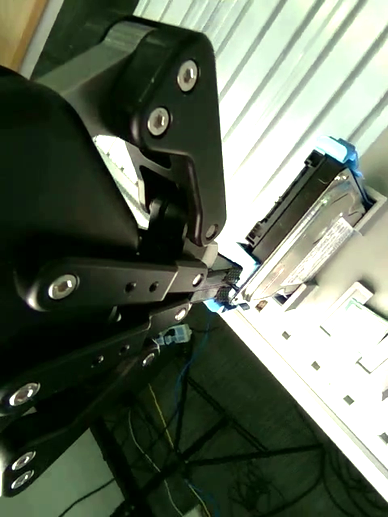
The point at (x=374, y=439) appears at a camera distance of 0.282m.
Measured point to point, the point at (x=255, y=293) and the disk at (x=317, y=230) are 0.054m apart.
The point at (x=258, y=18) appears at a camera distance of 0.354m.
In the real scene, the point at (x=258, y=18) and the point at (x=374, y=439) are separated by 0.446m, point to point.
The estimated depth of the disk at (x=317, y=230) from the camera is 0.192m.
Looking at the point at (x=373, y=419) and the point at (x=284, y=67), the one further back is the point at (x=284, y=67).
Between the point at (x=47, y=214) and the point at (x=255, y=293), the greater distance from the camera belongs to the point at (x=255, y=293).
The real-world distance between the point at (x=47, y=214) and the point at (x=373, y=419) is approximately 0.327m.
